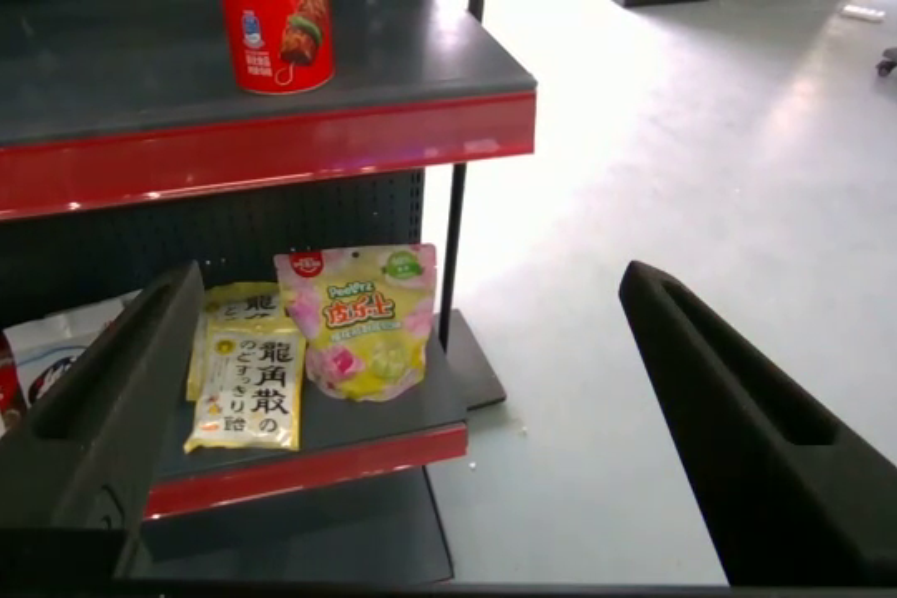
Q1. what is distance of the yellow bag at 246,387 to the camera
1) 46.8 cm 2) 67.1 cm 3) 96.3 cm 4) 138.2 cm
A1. 2

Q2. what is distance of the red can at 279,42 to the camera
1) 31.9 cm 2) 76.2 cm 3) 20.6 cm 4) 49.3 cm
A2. 1

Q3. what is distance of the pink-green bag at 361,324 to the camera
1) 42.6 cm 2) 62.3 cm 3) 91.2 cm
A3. 2

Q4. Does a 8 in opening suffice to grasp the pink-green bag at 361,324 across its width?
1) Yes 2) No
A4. 1

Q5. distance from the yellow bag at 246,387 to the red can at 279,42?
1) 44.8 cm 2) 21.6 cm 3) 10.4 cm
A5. 1

